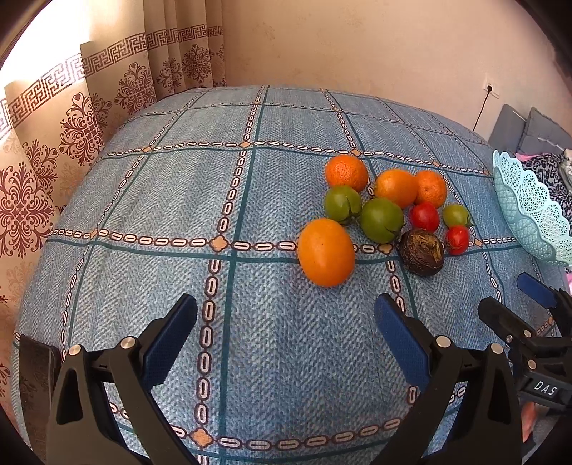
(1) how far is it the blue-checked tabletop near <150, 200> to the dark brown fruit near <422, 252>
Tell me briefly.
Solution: approx 23.4 centimetres
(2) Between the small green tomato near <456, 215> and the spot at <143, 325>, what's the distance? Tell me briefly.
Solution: approx 27.3 centimetres
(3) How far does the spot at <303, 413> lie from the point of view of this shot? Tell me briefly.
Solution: It's 9.3 centimetres away.
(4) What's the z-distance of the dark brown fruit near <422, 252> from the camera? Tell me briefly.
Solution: 14.0 centimetres, roughly.
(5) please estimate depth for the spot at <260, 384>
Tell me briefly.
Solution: About 10.3 centimetres.
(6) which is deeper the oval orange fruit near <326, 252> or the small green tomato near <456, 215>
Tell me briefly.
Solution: The small green tomato.
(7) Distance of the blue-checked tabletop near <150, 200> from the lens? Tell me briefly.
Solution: The blue-checked tabletop near <150, 200> sits about 17.7 centimetres away.
